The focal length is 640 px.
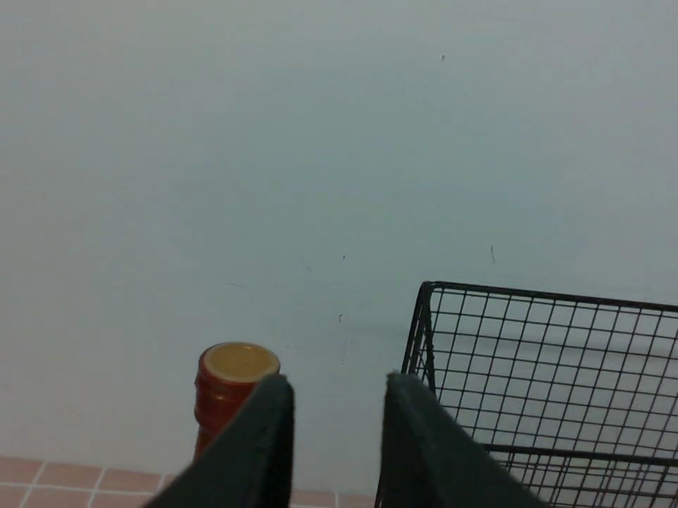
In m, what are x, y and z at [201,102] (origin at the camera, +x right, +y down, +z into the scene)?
(-0.088, -0.098, 0.411)

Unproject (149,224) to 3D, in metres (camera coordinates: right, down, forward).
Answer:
(-0.131, -0.021, 0.438)

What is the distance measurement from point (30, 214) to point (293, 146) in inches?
7.24

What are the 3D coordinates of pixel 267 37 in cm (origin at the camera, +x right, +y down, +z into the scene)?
(-4.5, -13.5, 40.0)

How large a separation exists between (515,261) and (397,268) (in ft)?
0.277

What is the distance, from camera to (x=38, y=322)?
467 mm

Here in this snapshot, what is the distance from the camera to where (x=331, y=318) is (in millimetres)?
475

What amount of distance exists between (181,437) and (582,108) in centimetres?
38.7

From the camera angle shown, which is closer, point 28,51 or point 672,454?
point 28,51

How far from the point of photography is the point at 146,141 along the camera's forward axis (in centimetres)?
41.8

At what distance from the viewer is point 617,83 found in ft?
1.382

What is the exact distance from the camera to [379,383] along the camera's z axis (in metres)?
0.497

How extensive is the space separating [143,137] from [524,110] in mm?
251

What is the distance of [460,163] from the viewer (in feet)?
1.424

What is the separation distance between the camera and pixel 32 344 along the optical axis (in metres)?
0.477

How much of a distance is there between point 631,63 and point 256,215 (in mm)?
265

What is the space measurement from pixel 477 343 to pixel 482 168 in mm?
133

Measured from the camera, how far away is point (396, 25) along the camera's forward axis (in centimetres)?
40.2

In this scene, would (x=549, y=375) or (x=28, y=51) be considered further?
(x=549, y=375)

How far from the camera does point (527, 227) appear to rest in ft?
1.480
